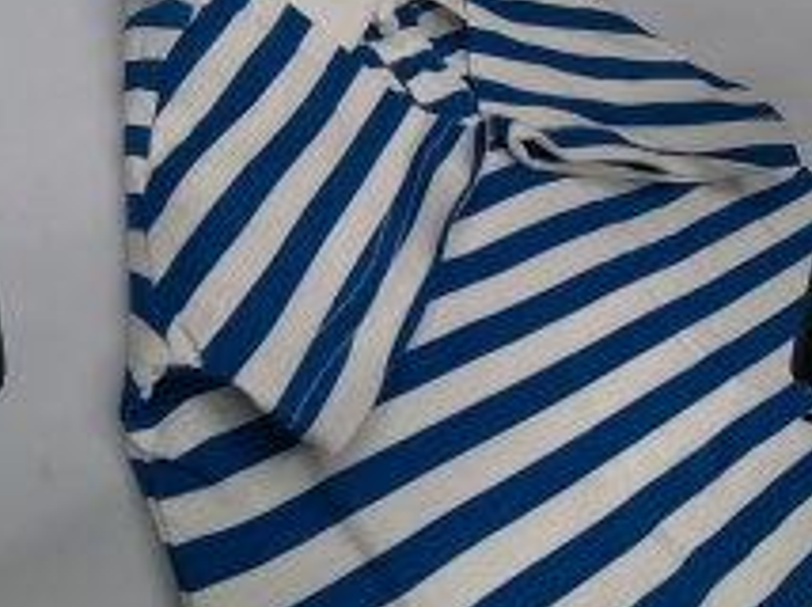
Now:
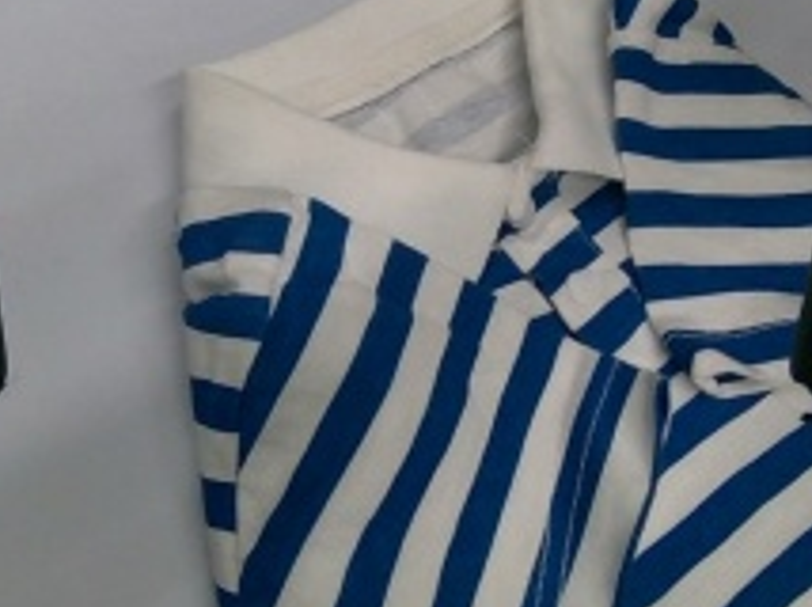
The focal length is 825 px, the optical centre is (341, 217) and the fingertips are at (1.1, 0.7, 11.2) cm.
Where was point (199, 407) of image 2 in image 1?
[129, 78]
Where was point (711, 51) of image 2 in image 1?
out of view
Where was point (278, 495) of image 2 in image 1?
[184, 136]
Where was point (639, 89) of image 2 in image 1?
out of view
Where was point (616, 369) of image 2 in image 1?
[449, 127]
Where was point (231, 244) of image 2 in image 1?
out of view
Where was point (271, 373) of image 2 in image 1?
[186, 55]
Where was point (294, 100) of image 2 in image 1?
out of view
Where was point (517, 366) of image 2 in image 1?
[376, 111]
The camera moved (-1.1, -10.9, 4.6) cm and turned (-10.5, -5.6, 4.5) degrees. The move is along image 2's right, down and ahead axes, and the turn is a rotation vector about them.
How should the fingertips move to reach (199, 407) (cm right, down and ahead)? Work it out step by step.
Same point in image 1: (129, 78)
Lens distortion: small
Without the rotation = (129, 78) rotated by (10.5, 5.6, -4.5) degrees = (189, -65)
Disparity in y = -65 - 407 = -472 px
Pixels from centre = -65 - 217 = -282 px
Depth = (focal length * move down - pixels from centre * move ahead) / disparity = (825 * (-10.9) - (-282) * 4.6) / (-472) = (-8992.5 - (-1297.2)) / (-472) = -7695.3 / (-472) = 16.3 cm
Right of the camera = (x - centre x) * depth / focal length = (199 - 341) * 16.3 / 825 = -2.8 cm
Down from the camera = (y - centre y) * depth / focal length = (407 - 217) * 16.3 / 825 = 3.8 cm
Offset = (right, down, depth) - fingertips = (-2.8, 3.8, 16.3) - (1.1, 0.7, 11.2) = (-3.9, 3.1, 5.1) cm
Would closing now pinch that exact spot? no
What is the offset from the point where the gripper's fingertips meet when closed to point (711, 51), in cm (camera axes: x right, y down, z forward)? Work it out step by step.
Same point in image 1: out of view, so can't triangulate
Depth: about 22.2 cm
Right of the camera = (x - centre x) * depth / focal length = (711 - 341) * 22.2 / 825 = 10.0 cm
Down from the camera = (y - centre y) * depth / focal length = (51 - 217) * 22.2 / 825 = -4.5 cm
Offset = (right, down, depth) - fingertips = (10.0, -4.5, 22.2) - (1.1, 0.7, 11.2) = (8.9, -5.2, 11.0) cm
Would closing now pinch that exact spot? no
